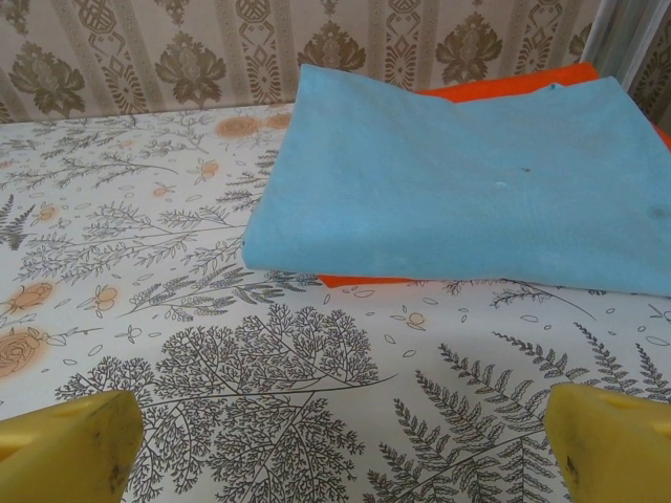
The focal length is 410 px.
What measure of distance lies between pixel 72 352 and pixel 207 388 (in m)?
0.077

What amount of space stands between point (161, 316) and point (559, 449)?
196 millimetres

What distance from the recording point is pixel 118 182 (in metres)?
0.313

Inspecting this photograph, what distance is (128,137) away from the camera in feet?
1.186

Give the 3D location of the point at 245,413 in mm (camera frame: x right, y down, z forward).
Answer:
(-41, 73, 182)

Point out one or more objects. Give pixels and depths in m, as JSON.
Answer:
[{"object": "t-shirts", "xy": [452, 179], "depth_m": 0.234}]

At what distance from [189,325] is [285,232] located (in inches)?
2.81

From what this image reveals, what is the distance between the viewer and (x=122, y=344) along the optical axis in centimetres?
21.0

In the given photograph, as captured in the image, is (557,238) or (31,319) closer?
(557,238)

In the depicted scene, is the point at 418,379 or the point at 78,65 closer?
the point at 418,379

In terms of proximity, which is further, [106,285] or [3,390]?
[106,285]

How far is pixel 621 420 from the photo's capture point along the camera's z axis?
0.234 feet

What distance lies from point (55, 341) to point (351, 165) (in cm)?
18.8

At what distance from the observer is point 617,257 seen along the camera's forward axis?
0.642 ft

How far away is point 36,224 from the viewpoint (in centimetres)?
28.0

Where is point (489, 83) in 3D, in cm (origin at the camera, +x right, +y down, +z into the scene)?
(13.2, -14.8, 35.8)

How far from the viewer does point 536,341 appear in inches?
7.99

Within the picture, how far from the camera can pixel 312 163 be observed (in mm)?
250
